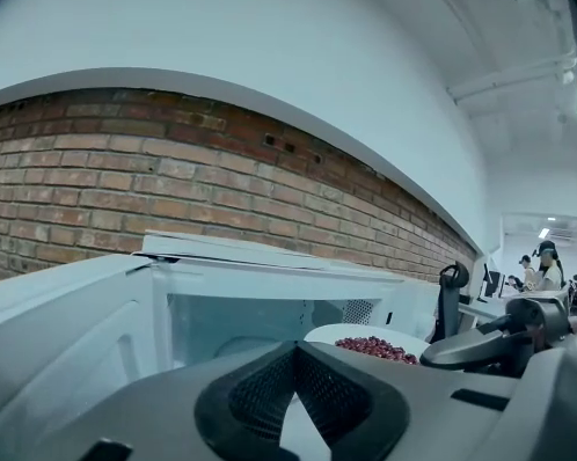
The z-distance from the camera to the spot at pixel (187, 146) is 0.488 m.
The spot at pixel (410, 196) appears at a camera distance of 0.937 m.
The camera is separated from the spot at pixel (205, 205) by 0.510 m.
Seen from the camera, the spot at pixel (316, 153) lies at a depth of 0.668 m.
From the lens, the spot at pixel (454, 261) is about 1.352 m away.
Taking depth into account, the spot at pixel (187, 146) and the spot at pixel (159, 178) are 0.130 m apart.
